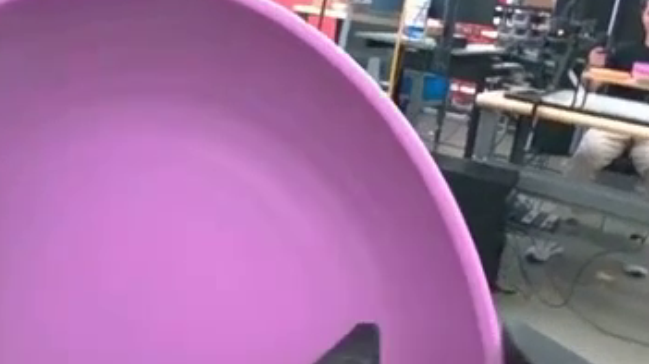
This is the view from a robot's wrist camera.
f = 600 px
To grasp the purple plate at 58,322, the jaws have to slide left.
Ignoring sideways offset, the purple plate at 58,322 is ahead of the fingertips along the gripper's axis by 5.6 cm.
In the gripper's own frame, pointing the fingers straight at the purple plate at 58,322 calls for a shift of 10.6 cm left and 2.6 cm down.
